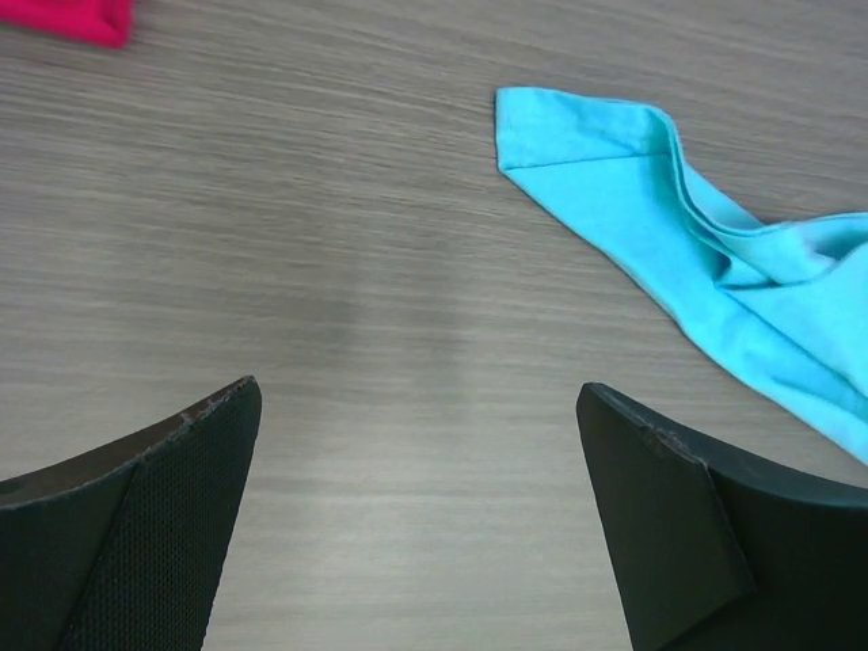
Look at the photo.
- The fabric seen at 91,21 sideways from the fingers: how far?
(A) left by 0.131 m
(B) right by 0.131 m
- A
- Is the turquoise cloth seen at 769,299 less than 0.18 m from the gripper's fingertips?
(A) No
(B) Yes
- A
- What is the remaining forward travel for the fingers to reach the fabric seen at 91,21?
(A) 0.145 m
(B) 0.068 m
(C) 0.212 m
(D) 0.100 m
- A
